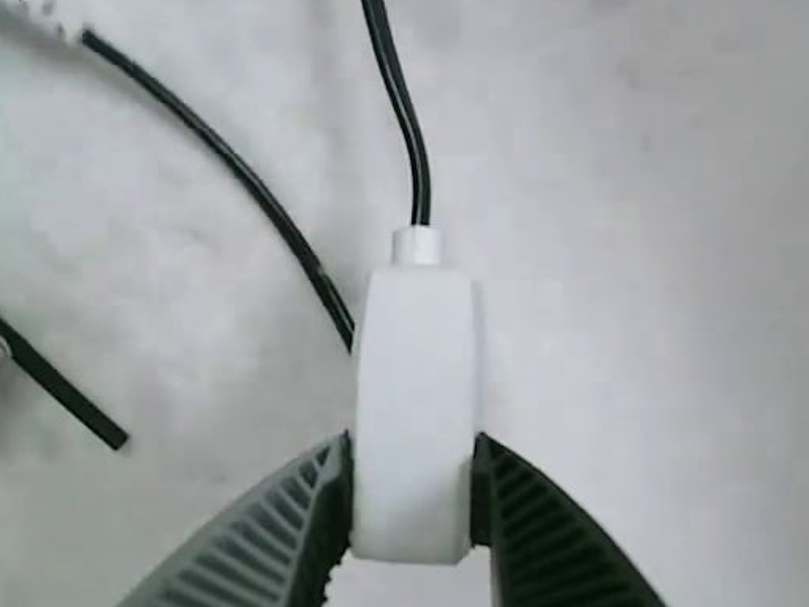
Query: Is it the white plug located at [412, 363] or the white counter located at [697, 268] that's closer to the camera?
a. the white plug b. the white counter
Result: a.
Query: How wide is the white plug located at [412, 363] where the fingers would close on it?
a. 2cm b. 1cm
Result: a.
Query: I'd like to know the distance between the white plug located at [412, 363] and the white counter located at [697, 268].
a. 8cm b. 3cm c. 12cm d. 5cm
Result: a.
